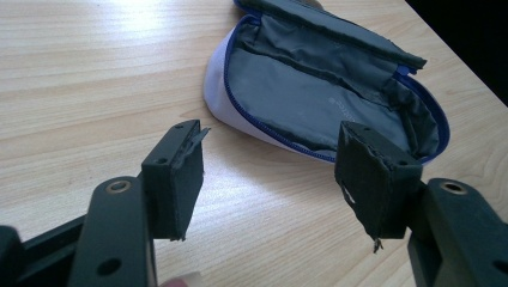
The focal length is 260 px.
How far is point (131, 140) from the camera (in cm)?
18.2
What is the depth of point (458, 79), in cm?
39.2
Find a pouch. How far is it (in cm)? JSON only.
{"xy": [306, 73], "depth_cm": 26.9}
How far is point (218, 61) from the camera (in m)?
0.199
